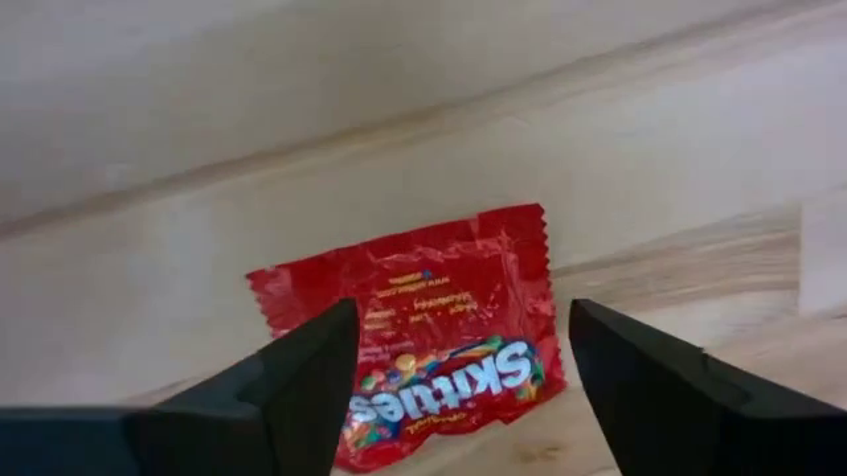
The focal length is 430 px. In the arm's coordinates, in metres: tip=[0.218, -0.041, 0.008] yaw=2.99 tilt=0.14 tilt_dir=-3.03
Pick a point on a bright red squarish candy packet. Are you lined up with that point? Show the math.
Bright red squarish candy packet: at (445, 282)
Going straight down, the gripper lands at: (456, 294)
Error right in the image ~ -0.003 m
Error up in the image ~ 0.004 m
Image right, in the arm's axes = (cos(yaw), sin(yaw)) = (cos(2.99), sin(2.99)) = (-0.989, 0.151)
Image up, in the arm's axes = (-sin(yaw), cos(yaw)) = (-0.151, -0.989)
Move = error right * image right + error up * image up = -0.003 * (-0.989, 0.151) + 0.004 * (-0.151, -0.989) = (0.002, -0.004) m
Target = tip + move = (0.218, -0.041) + (0.002, -0.004) = (0.220, -0.045) m
Length of the move = sqrt(0.002**2 + (-0.004)**2) = 0.004 m
Lined up (within 0.02 m)? 0.004 < 0.02, so yes
